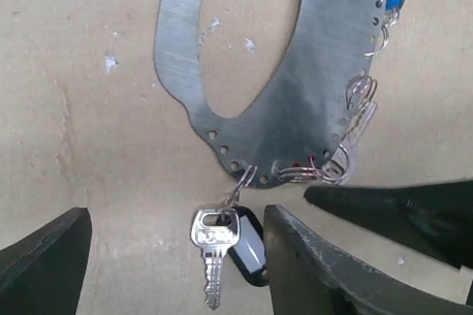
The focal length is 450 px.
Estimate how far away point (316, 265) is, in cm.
9.2
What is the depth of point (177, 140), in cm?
21.3
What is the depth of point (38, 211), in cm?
19.1
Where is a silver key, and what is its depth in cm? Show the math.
Location: (214, 238)
Opposite edges: (215, 209), (215, 309)
Size in the image = 309 - 209 = 100 px
Physical size ≈ 5.2 cm
Distance from the camera = focal length × physical size / size in the image = 450 × 5.2 / 100 = 23.4 cm
